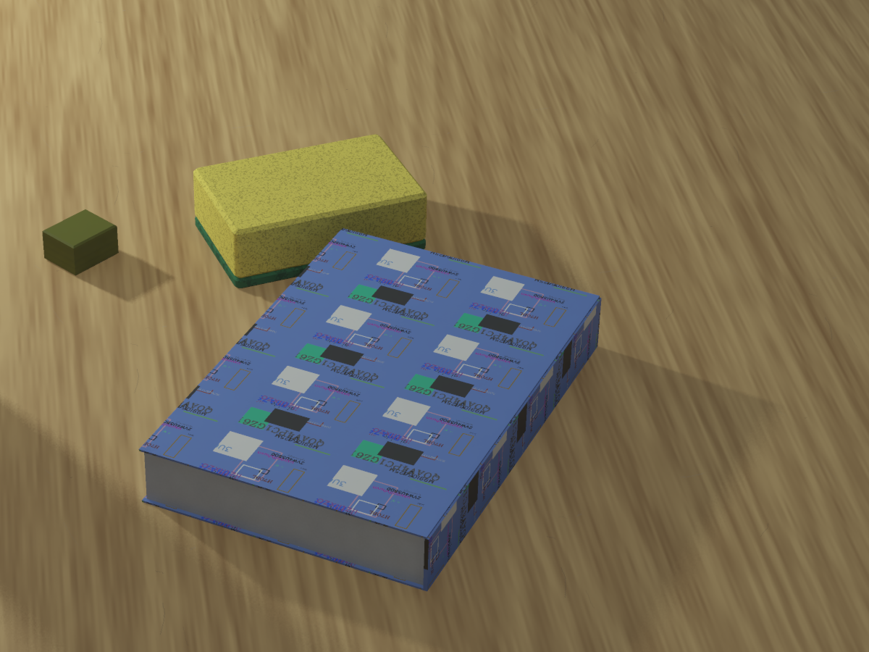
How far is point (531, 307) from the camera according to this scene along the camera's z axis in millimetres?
1198

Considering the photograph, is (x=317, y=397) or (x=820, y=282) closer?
(x=317, y=397)

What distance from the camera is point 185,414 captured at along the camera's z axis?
43.97 inches

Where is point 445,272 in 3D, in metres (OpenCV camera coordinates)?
(0.005, -0.027, 1.222)

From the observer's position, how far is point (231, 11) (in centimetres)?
152.4

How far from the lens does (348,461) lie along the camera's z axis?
1090mm

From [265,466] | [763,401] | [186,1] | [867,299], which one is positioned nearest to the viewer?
[265,466]

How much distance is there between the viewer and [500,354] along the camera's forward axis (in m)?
1.163

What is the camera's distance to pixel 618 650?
1035mm

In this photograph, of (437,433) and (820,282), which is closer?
(437,433)

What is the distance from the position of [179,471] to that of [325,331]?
122 millimetres

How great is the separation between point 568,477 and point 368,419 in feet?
0.329

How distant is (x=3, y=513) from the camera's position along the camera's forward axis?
1.102 metres

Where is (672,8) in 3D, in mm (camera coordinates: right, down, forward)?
(154, -206, 1544)

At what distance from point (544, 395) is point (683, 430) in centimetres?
7.1

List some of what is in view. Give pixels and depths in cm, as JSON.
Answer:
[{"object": "sponge", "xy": [304, 206], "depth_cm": 126.2}]

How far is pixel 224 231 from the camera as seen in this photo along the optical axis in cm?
125.8

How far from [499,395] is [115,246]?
261 millimetres
